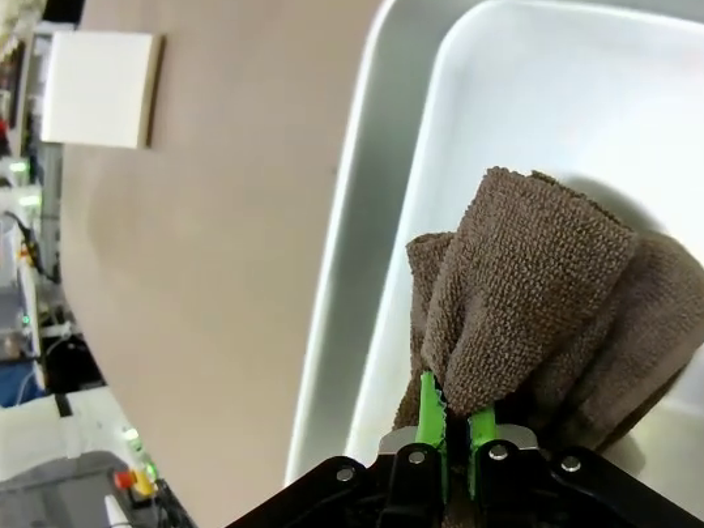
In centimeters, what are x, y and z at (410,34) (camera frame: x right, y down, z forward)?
(2.2, -8.9, 16.9)

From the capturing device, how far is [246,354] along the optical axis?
293 mm

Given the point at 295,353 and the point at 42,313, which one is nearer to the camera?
the point at 295,353

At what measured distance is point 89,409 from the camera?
69.8 cm

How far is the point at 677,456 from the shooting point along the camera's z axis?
0.391ft

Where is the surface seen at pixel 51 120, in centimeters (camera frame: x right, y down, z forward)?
(-27.6, -13.1, 36.4)

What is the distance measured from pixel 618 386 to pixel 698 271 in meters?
0.040

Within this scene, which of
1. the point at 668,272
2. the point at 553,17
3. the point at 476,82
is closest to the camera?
the point at 668,272

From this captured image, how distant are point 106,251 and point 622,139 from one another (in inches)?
21.28

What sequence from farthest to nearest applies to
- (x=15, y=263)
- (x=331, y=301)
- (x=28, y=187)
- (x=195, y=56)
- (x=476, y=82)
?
(x=15, y=263)
(x=28, y=187)
(x=195, y=56)
(x=331, y=301)
(x=476, y=82)

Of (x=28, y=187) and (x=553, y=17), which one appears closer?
(x=553, y=17)

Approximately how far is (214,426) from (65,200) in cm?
58.3

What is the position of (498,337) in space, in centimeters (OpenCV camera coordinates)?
(3.6, 1.8, 11.4)

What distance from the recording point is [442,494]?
0.089 metres

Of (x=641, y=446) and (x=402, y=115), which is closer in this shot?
(x=641, y=446)

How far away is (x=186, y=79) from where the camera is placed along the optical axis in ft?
1.102

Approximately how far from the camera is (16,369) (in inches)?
81.22

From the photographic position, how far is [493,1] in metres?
0.155

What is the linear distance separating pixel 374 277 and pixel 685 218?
125 mm

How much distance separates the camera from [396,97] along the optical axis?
178 mm

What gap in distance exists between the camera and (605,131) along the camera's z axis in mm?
132

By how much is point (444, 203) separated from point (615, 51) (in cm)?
8.5

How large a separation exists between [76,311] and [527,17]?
30.66 inches
